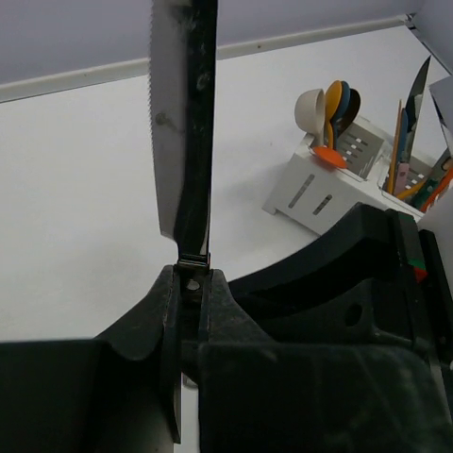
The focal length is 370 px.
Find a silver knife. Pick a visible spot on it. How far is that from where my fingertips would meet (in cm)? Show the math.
Where the fingertips would meet: pixel (195, 272), depth ≈ 14.9 cm
Silver knife: pixel (183, 24), depth ≈ 8.5 cm
Forward = object depth - fingertip depth = 8.5 - 14.9 = -6.4 cm
Right of the fingertips ≈ 0.0 cm
Down from the fingertips ≈ -6.5 cm
Total distance = √(forward² + right² + down²) = √((-6.4)² + 0.0² + (-6.5)²) = 9.1 cm
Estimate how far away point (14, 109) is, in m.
0.529
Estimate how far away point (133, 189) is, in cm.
50.7
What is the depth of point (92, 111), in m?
0.551
